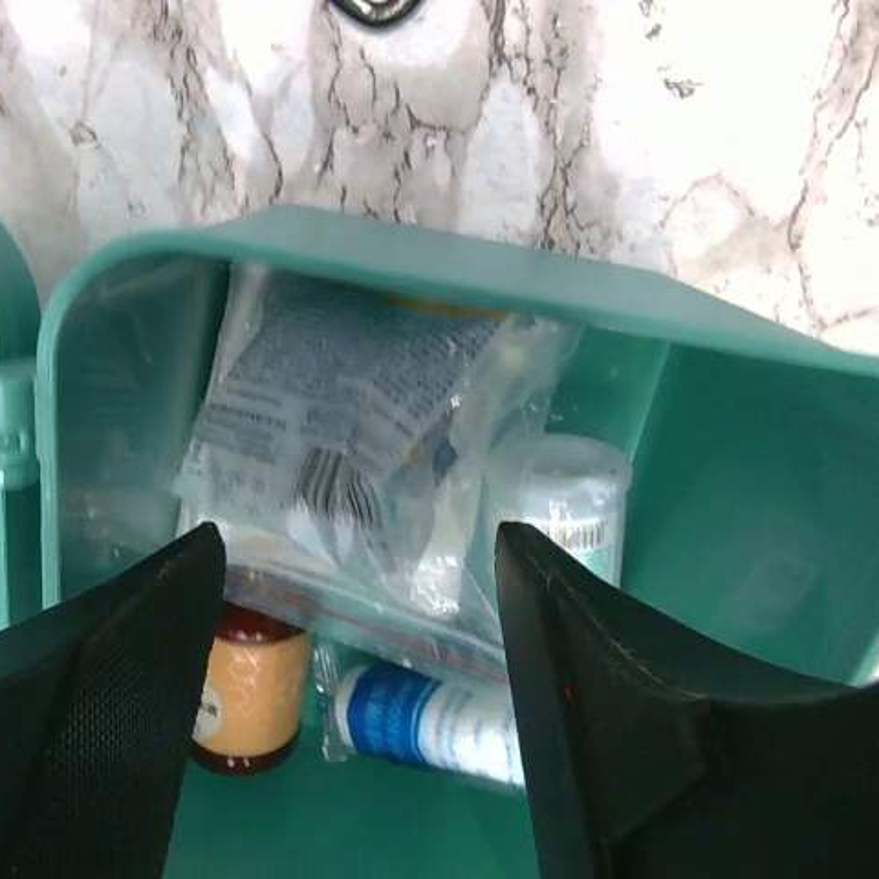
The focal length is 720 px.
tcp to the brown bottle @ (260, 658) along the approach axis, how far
Approx. 0.6 inches.
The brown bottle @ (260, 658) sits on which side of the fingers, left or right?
My answer: left.
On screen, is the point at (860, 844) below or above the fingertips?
In the picture, the point at (860, 844) is below the fingertips.
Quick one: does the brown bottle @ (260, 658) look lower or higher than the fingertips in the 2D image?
The brown bottle @ (260, 658) is lower in the 2D image.
